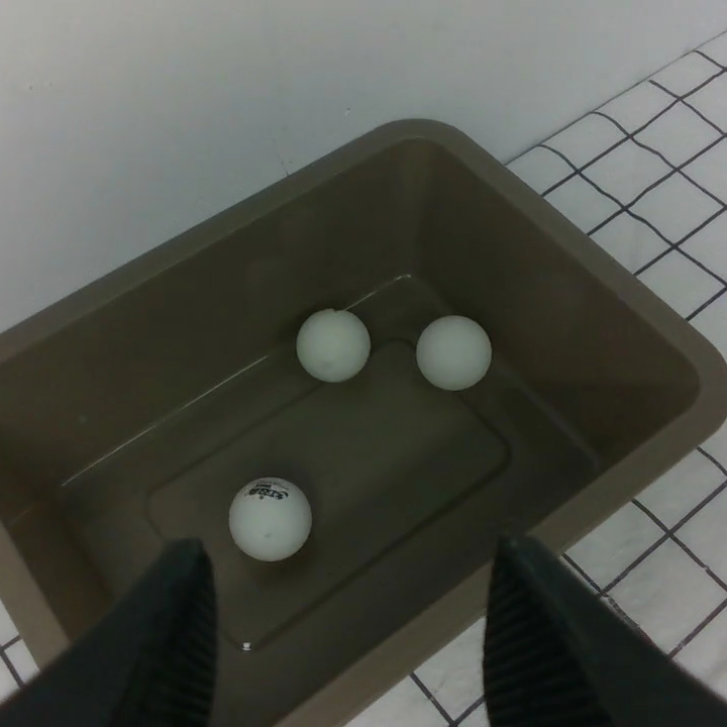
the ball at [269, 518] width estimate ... 40 mm
